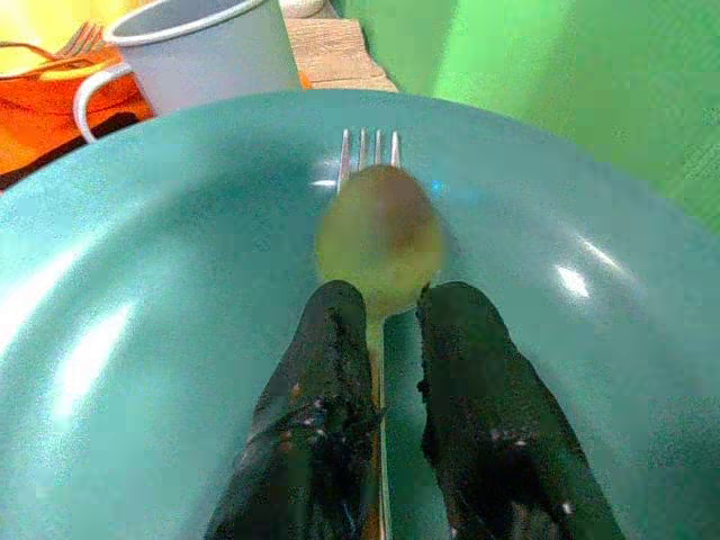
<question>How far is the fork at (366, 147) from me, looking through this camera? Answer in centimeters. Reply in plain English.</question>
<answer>Relative to the camera, the fork at (366, 147) sits at a depth of 15 centimeters.</answer>
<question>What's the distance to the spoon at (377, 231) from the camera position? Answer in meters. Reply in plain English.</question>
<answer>Looking through the camera, the spoon at (377, 231) is about 0.12 meters away.</answer>
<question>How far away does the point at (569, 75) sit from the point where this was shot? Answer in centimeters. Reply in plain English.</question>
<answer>The point at (569, 75) appears at a camera distance of 15 centimeters.</answer>
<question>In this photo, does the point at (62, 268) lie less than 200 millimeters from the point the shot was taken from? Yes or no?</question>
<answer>yes</answer>
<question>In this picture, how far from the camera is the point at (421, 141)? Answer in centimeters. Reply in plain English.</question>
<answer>From where the picture was taken, the point at (421, 141) is about 15 centimeters away.</answer>
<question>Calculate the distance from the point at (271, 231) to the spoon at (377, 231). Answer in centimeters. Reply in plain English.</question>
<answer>The Euclidean distance from the point at (271, 231) to the spoon at (377, 231) measures 4 centimeters.</answer>
